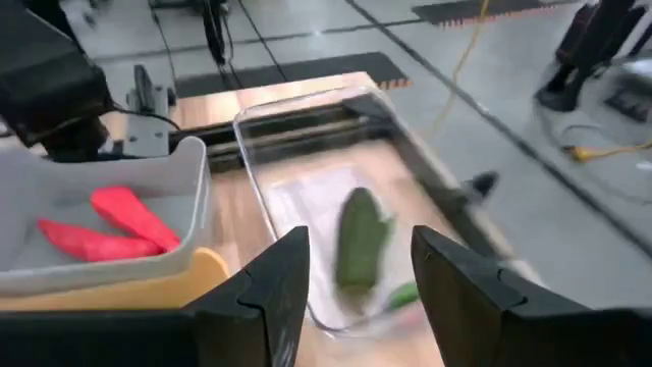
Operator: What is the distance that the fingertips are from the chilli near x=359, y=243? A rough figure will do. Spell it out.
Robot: Eight inches
